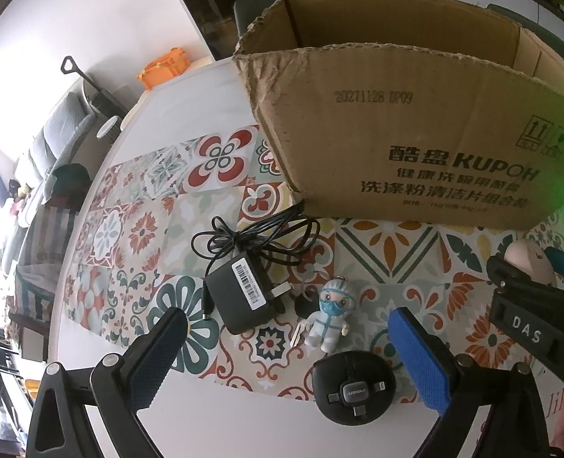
- How far is the black adapter seen at (243, 295) beyond the point at (341, 176) as seen from the camera? I need it in inches.
- 0.9 in
- Of the point at (196, 57) and the point at (268, 345), which has the smaller depth?
- the point at (268, 345)
- 20 in — is the point at (191, 172) closer than that to the camera? (Y/N)
- Y
- From where this photo was taken, how far away is the point at (251, 410)? I need it in inches.
- 6.0 in
- How far away does the point at (275, 346) sit from the point where this was shot? I need it in inches.
- 6.8 in
- camera to the point at (126, 70) distance pls
I need it in inches.
- 48.1 in
- Please estimate how far the point at (341, 176) lies from the black adapter seen at (243, 295). I need it in inches.
- 4.1 in
